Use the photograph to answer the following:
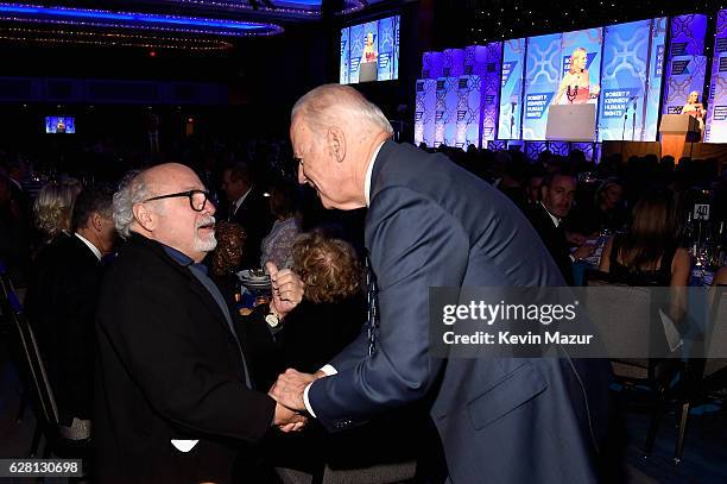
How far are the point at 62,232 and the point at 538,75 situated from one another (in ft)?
40.2

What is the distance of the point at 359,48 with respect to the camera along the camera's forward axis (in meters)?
19.7

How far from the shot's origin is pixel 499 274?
1.60 metres

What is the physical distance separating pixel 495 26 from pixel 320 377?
48.2ft

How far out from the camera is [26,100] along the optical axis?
78.9 ft

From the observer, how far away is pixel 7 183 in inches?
249

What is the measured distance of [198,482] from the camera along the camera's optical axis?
2.10 m

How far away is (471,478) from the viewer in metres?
1.66

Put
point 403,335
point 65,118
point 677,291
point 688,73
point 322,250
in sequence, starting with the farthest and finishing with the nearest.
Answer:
point 65,118 > point 688,73 > point 677,291 > point 322,250 > point 403,335

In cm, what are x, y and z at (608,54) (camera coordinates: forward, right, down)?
(1239, 483, -369)

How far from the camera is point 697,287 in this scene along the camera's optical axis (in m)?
4.13

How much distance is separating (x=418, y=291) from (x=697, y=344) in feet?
9.49

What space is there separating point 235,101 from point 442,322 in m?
28.5

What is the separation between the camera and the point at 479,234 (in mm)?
1569

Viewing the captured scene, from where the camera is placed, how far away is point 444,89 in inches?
651

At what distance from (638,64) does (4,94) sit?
22099 mm

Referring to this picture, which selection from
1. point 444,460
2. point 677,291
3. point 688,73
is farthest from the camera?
point 688,73

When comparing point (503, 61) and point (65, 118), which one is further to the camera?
point (65, 118)

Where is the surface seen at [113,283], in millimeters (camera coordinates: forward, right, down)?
(1943, -771, 128)

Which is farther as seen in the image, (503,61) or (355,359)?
(503,61)

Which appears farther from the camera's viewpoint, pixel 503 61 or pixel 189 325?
pixel 503 61

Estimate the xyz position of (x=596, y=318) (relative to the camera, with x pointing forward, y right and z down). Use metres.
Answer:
(3.36, 1.24, 0.40)

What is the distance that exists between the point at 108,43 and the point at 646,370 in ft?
86.6
